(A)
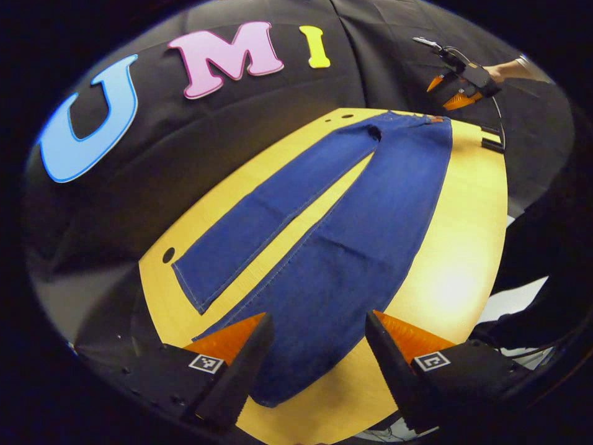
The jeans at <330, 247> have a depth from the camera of 306 mm.
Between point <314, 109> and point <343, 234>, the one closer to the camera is point <343, 234>.
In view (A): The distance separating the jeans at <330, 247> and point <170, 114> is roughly 505 mm.
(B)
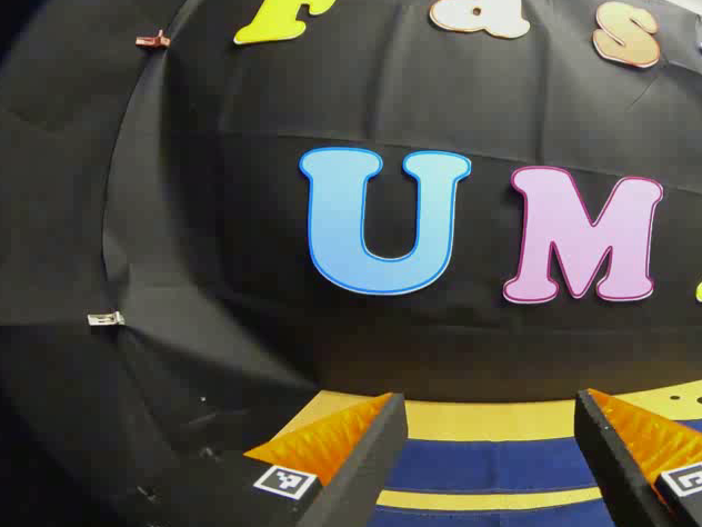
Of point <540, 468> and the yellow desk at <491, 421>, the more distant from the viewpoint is the yellow desk at <491, 421>.
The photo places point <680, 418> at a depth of 449 mm.
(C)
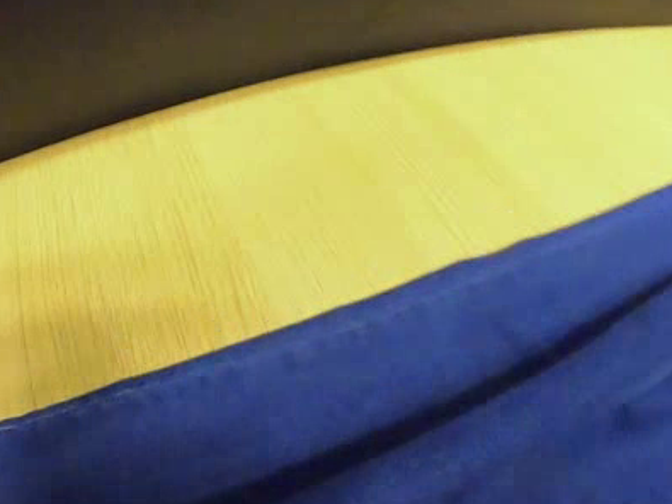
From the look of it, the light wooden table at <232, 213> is 279 mm from the camera.
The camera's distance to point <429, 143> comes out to 317 mm.
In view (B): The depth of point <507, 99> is 602 mm.
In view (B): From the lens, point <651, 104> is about 517 mm away.
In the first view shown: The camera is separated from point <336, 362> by 181 mm.
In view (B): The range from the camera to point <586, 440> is 100 mm.
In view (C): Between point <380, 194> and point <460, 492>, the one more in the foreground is point <460, 492>.
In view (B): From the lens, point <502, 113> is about 606 mm away.
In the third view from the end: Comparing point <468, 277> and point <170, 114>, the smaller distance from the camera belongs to point <468, 277>.
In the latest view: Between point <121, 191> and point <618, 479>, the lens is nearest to point <618, 479>.
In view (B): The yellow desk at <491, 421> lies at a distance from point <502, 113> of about 741 mm.
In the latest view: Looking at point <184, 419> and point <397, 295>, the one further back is point <397, 295>.
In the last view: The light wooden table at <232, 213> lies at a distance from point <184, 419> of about 124 mm.
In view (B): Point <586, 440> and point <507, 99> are 717 mm apart.
